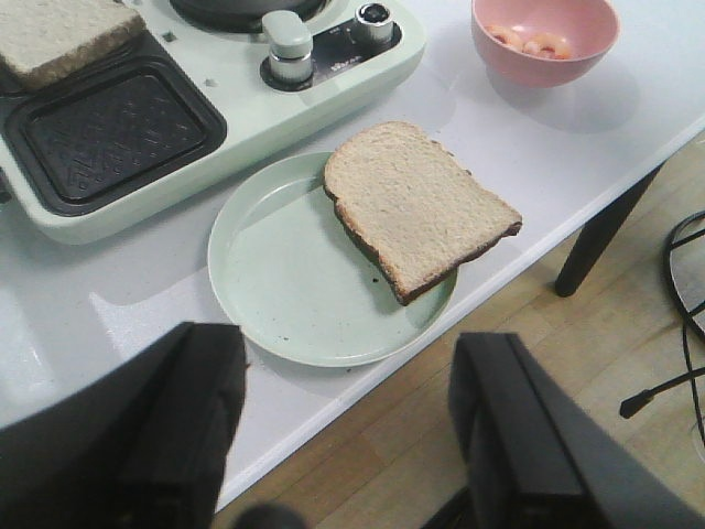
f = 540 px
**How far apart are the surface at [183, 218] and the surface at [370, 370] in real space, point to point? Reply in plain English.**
They're about 0.191 meters apart.

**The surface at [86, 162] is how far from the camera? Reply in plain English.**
Somewhere near 0.387 meters.

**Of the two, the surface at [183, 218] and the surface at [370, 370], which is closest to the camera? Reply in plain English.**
It's the surface at [370, 370].

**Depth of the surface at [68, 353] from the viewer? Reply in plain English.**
The camera is 0.371 meters from the surface at [68, 353].

